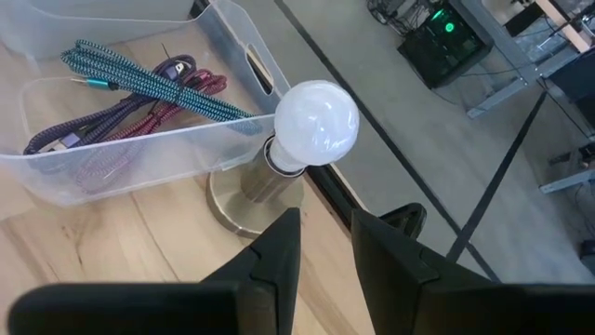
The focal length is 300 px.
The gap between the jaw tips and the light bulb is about 100 millimeters.
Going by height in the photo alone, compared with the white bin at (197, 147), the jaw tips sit lower.
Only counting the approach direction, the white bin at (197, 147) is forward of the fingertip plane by 121 millimeters.
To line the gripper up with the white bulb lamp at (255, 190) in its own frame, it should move 50 millimeters left and 57 millimeters down.
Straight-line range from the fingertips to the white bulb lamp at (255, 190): 169 millimeters.
